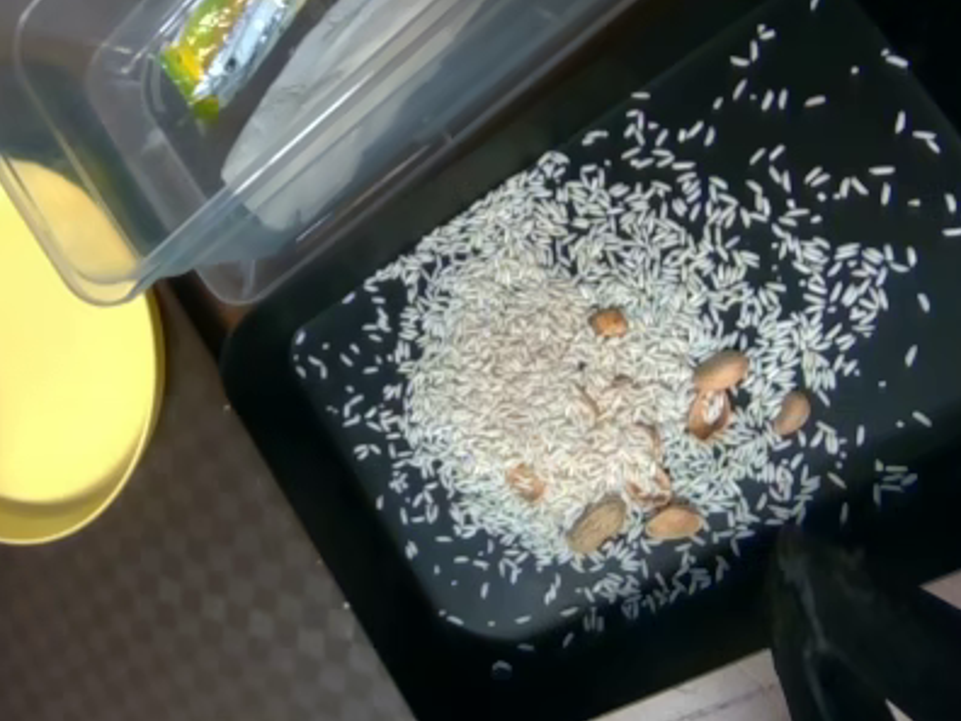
[request] Please report the left/right offset of the yellow plate seen at <15, 370> from the gripper.
(a) right 7 inches
(b) left 7 inches
[reply] (b) left 7 inches
[request] How far must you still advance to be level with the yellow plate seen at <15, 370>?
(a) 18 inches
(b) 11 inches
[reply] (b) 11 inches
